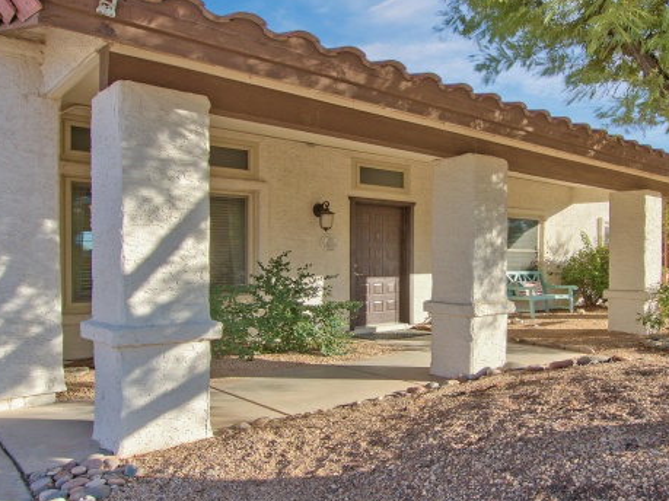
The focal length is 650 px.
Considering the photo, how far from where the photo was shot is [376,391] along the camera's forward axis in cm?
543

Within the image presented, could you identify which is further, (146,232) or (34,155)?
(34,155)

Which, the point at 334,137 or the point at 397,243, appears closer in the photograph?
the point at 334,137

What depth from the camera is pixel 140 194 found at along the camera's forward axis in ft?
13.0

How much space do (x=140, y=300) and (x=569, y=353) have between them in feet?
16.3

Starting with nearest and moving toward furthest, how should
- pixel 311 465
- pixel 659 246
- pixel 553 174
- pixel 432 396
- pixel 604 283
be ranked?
pixel 311 465 → pixel 432 396 → pixel 553 174 → pixel 659 246 → pixel 604 283

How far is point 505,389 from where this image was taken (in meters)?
4.78

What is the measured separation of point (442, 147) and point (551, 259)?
7.49 meters

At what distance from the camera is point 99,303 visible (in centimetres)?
415

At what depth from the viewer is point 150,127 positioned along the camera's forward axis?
4018mm

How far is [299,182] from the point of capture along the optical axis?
870 centimetres

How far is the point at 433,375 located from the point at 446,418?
6.76 ft

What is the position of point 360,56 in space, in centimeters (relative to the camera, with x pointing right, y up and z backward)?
(19, 135, -451)

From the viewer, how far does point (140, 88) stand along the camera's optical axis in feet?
13.0

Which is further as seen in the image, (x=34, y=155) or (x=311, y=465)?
(x=34, y=155)

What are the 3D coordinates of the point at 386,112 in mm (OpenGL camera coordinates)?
(410, 1052, -4950)

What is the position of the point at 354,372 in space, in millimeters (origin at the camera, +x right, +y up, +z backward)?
(211, -1179, -6301)

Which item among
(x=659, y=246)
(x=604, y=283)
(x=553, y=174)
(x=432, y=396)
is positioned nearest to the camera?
(x=432, y=396)

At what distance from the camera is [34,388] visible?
517cm

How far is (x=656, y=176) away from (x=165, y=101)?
6527mm

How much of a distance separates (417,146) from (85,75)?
2.62m

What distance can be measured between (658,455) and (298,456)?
76.1 inches

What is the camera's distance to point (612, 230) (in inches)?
343
